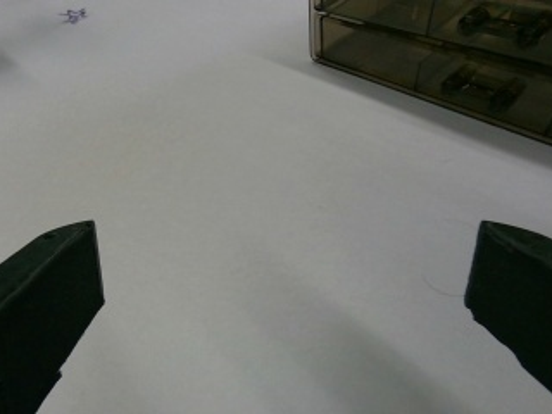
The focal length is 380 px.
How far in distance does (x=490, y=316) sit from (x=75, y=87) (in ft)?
1.070

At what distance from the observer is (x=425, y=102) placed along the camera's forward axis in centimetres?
23.1

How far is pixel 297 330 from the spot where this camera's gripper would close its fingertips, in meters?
0.057

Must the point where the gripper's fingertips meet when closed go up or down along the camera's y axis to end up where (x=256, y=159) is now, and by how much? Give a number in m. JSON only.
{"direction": "up", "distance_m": 0.034}

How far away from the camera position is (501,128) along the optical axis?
0.687 ft

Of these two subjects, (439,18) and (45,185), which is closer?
(439,18)

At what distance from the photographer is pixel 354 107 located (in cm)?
23.6

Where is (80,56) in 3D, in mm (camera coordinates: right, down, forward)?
(-183, -141, 336)

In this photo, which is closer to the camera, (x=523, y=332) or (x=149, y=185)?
(x=523, y=332)

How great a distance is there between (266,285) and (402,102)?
0.476ft

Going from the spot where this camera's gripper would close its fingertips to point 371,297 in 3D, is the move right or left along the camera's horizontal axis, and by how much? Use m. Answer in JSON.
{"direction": "right", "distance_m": 0.038}

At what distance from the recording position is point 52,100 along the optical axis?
0.288 meters

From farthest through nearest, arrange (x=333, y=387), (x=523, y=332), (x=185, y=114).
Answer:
(x=185, y=114)
(x=333, y=387)
(x=523, y=332)

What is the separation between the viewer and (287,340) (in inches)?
5.80

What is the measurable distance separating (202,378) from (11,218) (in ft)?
0.513

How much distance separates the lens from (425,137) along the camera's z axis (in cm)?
21.3

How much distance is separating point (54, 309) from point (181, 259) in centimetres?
11.0

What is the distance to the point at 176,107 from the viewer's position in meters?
0.260

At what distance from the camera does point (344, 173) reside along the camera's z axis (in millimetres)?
202

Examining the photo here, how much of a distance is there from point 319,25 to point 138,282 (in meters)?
0.199

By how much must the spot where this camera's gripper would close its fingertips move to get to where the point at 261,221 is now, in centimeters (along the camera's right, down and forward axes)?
(-0.8, 0.1, 7.4)

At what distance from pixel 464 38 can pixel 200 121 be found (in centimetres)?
15.6

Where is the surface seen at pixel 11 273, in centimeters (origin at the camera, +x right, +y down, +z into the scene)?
(-4.6, 1.2, 6.2)

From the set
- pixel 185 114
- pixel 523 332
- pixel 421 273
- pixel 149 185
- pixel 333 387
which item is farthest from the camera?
pixel 185 114

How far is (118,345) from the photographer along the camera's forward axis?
0.500ft

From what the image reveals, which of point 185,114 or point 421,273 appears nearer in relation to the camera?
point 421,273

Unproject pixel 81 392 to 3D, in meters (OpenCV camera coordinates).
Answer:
(-0.076, 0.073, 0.141)
